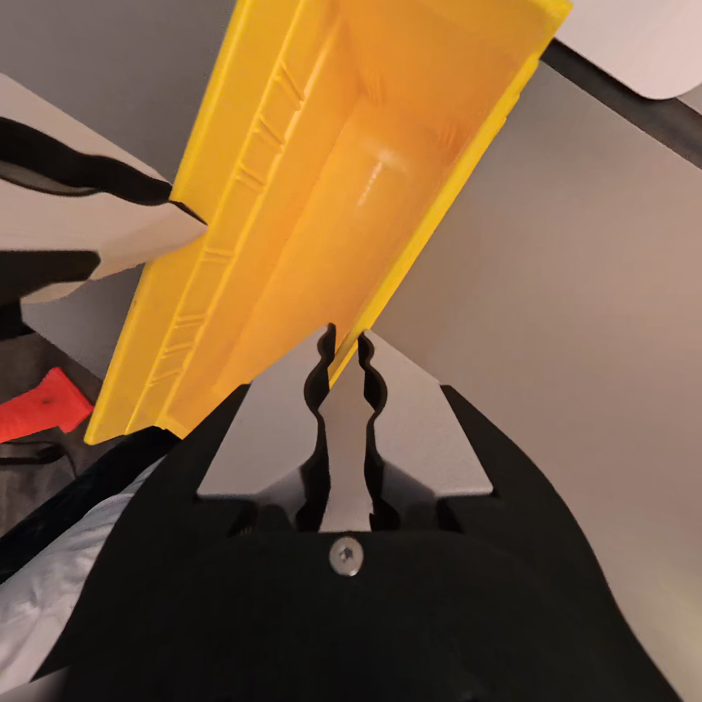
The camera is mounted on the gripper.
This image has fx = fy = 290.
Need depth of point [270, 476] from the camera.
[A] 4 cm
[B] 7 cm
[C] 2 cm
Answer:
B
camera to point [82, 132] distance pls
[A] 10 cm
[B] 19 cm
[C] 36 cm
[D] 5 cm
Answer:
A
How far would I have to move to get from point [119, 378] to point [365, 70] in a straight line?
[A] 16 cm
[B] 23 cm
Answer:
B
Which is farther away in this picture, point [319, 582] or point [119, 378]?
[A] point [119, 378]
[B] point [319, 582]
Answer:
A
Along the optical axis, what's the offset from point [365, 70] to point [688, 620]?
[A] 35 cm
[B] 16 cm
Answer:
B
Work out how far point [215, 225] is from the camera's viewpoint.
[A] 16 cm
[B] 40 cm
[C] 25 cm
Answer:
A
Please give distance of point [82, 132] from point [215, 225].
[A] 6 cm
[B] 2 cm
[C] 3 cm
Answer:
A
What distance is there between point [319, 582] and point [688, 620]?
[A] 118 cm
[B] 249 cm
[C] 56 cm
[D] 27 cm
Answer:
C
